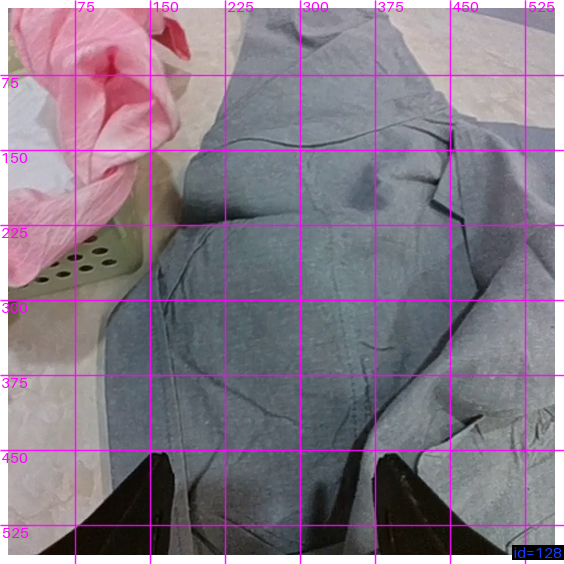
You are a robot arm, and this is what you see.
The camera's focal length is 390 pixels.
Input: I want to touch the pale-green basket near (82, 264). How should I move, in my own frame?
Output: Left 0.105 metres, up 0.009 metres and forward 0.118 metres.
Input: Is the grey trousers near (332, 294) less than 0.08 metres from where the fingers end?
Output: Nope.
